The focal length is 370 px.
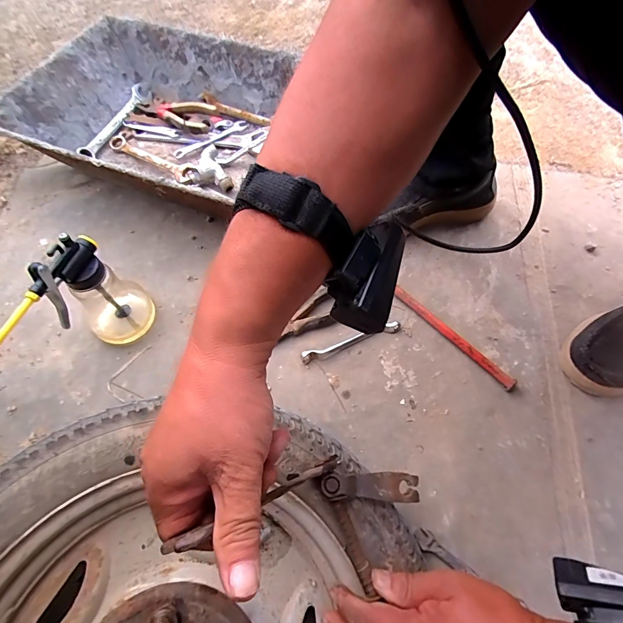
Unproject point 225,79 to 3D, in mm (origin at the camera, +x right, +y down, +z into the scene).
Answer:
(-148, -400, 633)

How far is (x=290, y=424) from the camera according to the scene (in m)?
0.352

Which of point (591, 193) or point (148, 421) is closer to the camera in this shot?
point (148, 421)

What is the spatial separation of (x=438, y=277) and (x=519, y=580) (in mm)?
364

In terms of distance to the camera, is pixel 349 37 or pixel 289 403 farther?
pixel 289 403

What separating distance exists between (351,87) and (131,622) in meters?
0.375

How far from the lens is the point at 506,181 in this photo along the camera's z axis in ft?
2.052

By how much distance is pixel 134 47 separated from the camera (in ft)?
2.143

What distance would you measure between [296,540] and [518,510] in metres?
0.249

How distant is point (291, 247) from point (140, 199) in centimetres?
48.2

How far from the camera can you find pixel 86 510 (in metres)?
0.304

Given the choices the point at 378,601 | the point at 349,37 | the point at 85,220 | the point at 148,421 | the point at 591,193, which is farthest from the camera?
the point at 591,193

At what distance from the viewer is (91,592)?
305 millimetres

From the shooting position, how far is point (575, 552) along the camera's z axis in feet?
1.270

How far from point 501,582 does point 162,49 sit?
0.904 m

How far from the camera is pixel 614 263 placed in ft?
1.826

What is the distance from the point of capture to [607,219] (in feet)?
1.965

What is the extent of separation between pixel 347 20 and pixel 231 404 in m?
0.203

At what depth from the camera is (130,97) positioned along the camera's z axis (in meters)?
0.661

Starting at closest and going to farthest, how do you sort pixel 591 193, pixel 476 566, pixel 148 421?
pixel 148 421 < pixel 476 566 < pixel 591 193

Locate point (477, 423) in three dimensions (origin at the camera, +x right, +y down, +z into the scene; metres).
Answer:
(0.201, 0.135, 0.443)

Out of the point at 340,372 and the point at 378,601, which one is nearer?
the point at 378,601

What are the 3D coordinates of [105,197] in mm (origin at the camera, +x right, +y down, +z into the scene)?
(-331, -183, 589)
